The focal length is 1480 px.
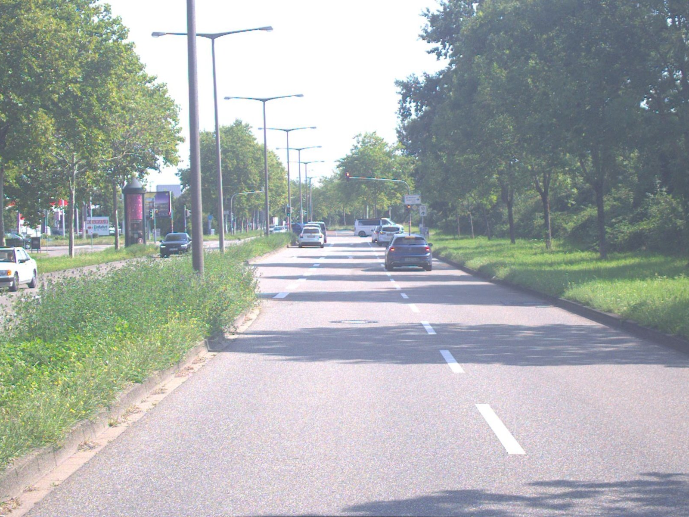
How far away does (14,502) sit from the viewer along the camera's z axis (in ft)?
26.0

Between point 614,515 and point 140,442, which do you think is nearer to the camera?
point 614,515

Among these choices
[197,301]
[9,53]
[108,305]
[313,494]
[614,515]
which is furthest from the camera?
[9,53]

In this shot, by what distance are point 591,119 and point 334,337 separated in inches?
742

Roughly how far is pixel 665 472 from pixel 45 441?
3.93 metres

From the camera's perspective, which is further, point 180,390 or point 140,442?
point 180,390

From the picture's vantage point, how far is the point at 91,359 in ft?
43.2

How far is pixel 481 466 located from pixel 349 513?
181 centimetres

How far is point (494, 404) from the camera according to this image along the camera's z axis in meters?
13.1

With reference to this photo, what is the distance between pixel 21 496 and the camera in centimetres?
824

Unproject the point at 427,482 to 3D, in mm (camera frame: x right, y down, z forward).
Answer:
(508, 1360, 9035)

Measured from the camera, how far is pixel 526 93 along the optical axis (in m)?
50.2

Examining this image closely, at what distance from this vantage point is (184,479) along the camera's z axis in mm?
9061

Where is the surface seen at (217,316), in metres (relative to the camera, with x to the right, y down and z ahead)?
(-1.67, 0.75, 19.35)

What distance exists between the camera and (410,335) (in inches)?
840

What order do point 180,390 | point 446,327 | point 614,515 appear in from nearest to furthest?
point 614,515 < point 180,390 < point 446,327

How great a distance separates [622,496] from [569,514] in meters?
0.72

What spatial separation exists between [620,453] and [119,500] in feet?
12.2

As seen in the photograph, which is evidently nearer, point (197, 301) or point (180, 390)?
point (180, 390)

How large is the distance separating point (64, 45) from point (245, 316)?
29158 mm

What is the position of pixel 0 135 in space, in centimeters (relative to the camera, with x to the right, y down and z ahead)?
(-1257, -447, 5384)

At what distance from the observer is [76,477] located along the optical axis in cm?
910

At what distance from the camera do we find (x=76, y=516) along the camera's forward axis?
26.0 ft
